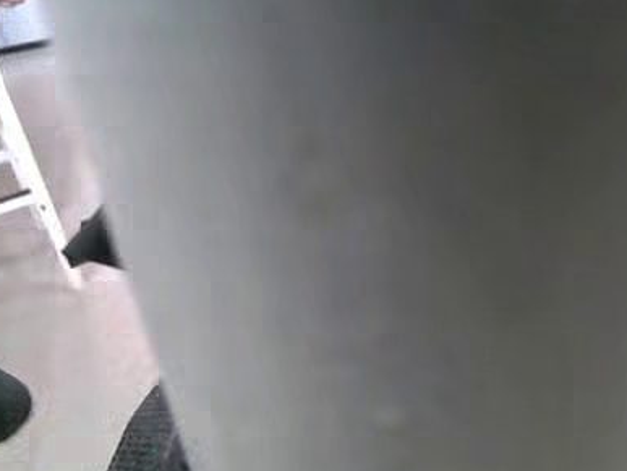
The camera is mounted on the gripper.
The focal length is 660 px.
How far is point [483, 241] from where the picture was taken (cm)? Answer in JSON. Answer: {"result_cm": 5.1}
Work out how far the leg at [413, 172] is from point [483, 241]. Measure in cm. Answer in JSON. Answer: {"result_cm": 0.8}
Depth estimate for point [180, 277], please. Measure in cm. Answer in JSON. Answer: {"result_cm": 6.2}
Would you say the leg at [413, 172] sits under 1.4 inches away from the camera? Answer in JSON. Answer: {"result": false}
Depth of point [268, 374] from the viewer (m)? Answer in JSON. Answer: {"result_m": 0.062}
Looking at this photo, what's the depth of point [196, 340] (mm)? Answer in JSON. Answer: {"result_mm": 65}
